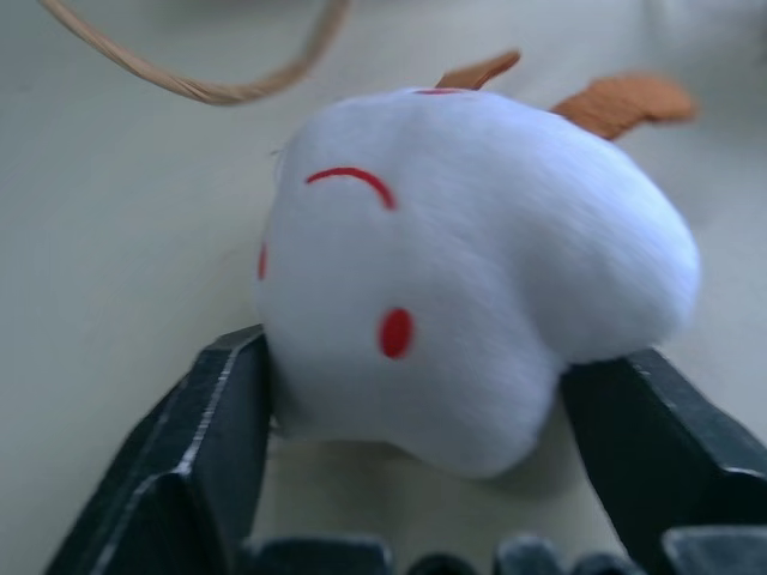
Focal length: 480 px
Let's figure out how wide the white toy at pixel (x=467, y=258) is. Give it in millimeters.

71

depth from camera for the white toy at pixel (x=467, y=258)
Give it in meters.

0.072

